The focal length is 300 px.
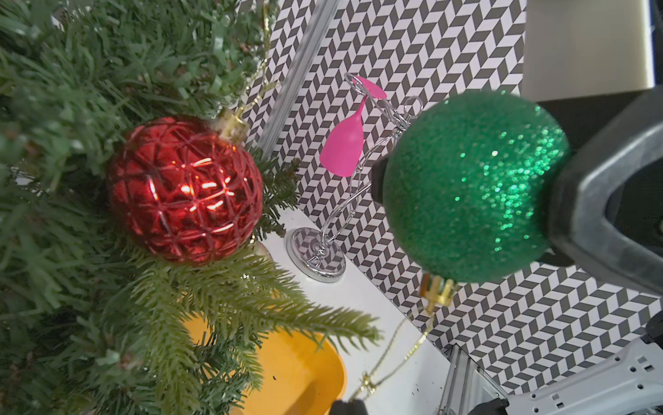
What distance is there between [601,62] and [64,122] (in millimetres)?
185

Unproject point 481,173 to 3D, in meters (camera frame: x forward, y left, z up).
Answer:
(0.083, -0.040, 0.008)

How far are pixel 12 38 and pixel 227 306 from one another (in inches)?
4.38

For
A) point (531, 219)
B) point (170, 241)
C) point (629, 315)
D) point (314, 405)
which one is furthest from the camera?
point (629, 315)

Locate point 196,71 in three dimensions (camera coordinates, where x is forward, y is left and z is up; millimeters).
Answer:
(109, 47, 44)

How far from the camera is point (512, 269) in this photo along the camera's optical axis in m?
0.087

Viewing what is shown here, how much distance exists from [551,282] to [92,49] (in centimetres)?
77.0

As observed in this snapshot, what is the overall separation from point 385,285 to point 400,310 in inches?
2.72

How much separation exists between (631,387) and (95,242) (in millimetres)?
523

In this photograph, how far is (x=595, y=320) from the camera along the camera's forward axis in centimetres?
60.3

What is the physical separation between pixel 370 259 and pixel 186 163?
692mm

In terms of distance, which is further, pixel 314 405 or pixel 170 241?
pixel 314 405

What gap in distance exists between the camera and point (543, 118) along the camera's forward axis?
89 millimetres

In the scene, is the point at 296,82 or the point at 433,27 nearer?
the point at 433,27

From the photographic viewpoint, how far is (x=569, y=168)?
0.082 m

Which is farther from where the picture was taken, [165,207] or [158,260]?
[158,260]

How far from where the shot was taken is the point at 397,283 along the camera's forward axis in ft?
2.435

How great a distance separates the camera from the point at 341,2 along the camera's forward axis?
716 millimetres

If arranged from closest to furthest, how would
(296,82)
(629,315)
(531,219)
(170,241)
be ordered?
(531,219)
(170,241)
(629,315)
(296,82)

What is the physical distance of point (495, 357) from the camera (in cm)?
70.0

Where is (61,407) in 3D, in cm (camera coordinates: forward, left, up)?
(12.4, 12.0, -8.3)

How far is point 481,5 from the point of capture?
1.986ft

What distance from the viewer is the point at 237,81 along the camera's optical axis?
0.378ft
